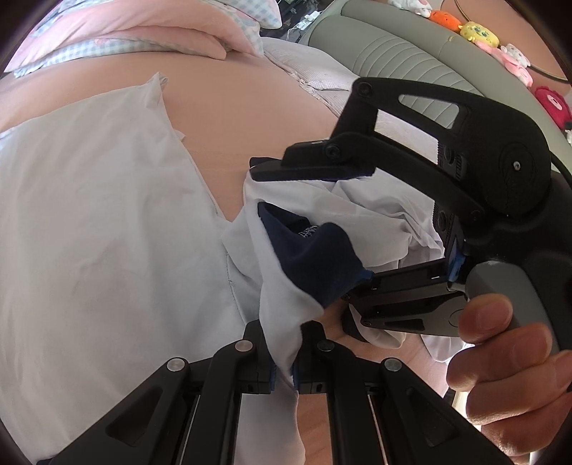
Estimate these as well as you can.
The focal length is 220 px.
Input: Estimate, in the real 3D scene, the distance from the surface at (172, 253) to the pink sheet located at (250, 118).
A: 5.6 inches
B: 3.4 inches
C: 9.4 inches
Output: C
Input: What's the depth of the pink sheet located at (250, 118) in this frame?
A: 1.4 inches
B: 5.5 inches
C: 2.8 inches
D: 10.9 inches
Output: D
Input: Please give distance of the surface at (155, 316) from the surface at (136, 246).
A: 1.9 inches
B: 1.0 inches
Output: A
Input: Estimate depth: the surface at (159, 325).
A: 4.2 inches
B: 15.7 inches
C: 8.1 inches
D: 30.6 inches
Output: A
